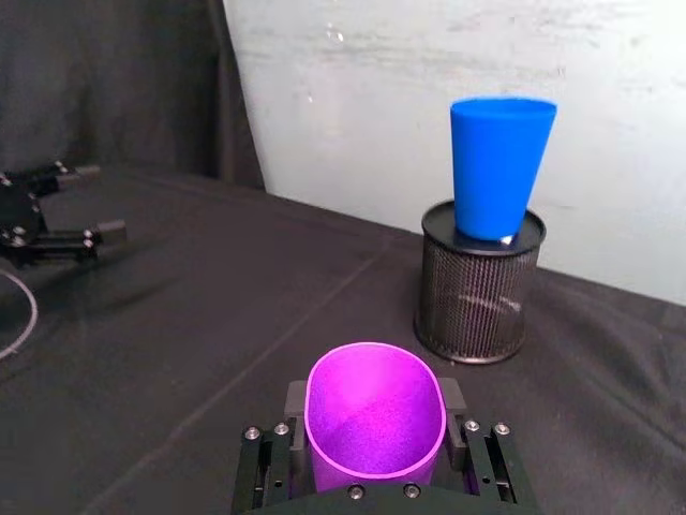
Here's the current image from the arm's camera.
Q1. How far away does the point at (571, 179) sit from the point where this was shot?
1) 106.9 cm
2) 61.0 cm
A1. 2

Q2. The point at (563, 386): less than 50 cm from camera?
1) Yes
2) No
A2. 1

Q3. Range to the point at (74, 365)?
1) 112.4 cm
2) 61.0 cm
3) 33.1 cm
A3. 3

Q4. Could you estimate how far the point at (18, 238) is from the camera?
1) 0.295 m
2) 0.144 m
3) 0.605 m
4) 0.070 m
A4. 1

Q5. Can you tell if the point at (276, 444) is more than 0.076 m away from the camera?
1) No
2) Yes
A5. 2

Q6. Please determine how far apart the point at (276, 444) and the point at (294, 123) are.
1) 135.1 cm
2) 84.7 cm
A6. 2

